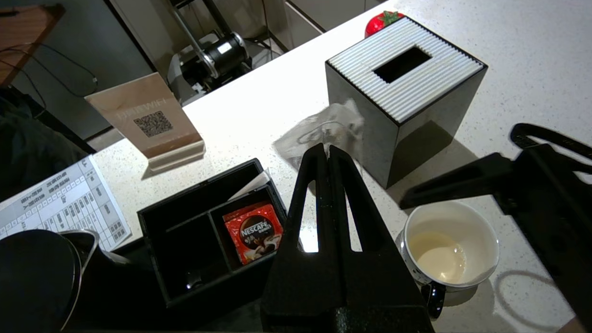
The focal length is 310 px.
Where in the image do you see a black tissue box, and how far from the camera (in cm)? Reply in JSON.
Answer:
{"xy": [404, 97], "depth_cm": 33.8}

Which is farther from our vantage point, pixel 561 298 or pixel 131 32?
pixel 131 32

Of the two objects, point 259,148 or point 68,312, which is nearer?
point 68,312

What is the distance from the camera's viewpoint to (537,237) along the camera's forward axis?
186 mm

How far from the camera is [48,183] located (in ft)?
1.771

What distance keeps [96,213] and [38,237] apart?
248 mm

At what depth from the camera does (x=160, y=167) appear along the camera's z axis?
52.5 cm

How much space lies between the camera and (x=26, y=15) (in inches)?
37.69

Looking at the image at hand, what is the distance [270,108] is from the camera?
0.559 m

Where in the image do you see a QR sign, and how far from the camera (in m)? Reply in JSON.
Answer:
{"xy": [149, 122], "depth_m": 0.473}

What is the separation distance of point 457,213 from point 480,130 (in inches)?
8.52

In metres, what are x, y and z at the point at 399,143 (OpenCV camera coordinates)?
(0.117, -0.026, 0.350)

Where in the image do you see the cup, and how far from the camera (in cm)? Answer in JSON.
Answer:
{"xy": [449, 251], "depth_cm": 37.7}

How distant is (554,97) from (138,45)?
165.9 centimetres

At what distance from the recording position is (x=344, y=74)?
0.367 m

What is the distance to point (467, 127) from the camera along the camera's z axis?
1.603 feet

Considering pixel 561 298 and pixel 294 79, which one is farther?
pixel 294 79

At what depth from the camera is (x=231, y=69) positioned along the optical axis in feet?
4.344

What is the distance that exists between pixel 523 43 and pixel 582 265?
568mm

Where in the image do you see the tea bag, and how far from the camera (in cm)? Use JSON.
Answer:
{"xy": [328, 127], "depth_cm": 14.1}

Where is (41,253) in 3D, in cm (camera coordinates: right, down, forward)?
(-21.6, 7.4, 26.0)

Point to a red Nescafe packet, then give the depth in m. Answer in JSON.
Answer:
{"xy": [252, 231], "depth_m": 0.394}
